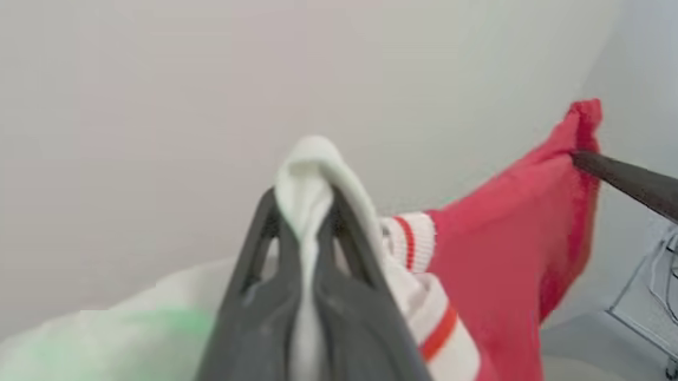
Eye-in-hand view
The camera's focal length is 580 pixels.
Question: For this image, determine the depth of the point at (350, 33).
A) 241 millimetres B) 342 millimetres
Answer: B) 342 millimetres

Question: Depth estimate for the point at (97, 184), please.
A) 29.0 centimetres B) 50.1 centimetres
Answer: A) 29.0 centimetres

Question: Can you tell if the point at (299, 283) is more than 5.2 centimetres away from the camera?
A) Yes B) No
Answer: A) Yes

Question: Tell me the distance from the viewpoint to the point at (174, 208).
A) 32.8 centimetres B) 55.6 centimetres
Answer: A) 32.8 centimetres

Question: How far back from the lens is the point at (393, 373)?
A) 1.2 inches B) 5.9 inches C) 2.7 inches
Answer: C) 2.7 inches

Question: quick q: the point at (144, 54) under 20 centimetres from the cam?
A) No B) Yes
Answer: A) No

